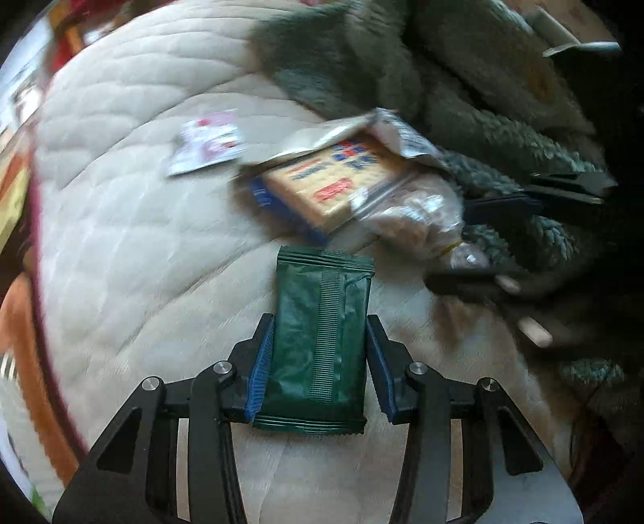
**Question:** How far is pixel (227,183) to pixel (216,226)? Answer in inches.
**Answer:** 1.5

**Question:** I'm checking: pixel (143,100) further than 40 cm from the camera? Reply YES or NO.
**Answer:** NO.

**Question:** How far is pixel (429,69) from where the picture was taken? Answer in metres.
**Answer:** 0.153

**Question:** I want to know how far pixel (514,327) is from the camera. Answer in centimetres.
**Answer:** 13.2

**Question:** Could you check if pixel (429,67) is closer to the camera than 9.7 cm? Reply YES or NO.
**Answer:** NO.

